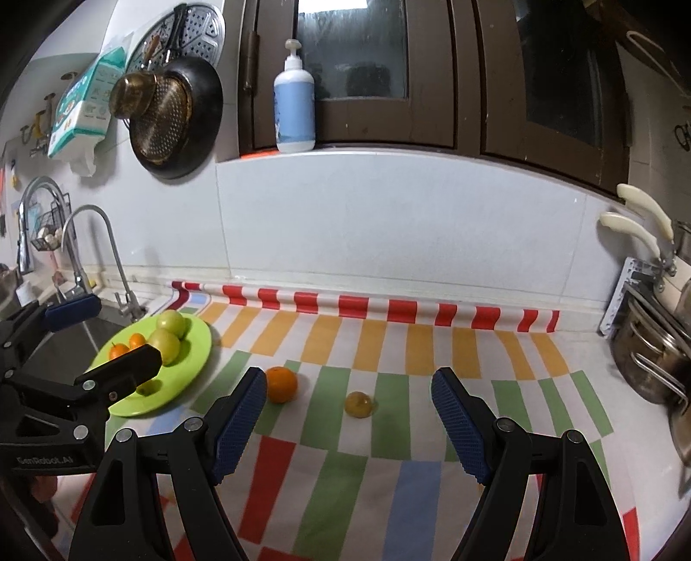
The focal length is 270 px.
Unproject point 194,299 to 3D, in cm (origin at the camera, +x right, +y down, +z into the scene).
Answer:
(-30.5, 0.4, 46.1)

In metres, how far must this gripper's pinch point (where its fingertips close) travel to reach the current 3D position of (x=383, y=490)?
0.144

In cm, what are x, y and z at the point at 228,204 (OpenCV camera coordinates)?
(-19.5, -15.0, 38.0)

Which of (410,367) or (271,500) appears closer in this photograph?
(271,500)

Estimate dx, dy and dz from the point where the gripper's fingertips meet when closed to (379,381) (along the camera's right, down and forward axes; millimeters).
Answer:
(35, 63, 172)

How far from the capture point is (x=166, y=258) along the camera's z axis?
17.99 inches

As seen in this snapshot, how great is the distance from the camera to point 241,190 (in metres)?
0.365

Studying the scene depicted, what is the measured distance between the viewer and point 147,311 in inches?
17.38

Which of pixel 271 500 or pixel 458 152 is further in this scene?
pixel 458 152

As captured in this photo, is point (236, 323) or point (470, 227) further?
point (236, 323)

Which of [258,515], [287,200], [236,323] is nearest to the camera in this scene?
[258,515]

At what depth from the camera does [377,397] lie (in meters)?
0.281

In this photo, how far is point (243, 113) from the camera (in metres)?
0.358

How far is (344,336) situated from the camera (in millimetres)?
375

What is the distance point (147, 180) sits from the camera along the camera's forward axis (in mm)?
372

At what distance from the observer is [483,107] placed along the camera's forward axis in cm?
29.9

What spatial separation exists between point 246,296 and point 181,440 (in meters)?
0.394

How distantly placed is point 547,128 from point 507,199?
0.597 feet

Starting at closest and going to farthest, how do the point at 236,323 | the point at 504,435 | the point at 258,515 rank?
the point at 504,435 < the point at 258,515 < the point at 236,323

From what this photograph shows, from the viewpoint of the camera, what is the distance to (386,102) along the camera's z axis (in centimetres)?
32.7

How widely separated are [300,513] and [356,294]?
0.995ft

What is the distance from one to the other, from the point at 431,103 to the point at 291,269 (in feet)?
1.154

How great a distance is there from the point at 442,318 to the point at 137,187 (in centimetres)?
63.1

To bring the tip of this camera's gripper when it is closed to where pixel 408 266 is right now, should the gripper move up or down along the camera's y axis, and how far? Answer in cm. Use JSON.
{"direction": "up", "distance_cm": 8.1}

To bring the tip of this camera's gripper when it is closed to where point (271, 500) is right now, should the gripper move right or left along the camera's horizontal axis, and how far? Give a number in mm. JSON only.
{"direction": "left", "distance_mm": 67}

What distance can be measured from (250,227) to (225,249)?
7.1 cm

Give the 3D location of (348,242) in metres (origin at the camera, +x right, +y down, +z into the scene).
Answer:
(-0.002, -0.079, 0.383)
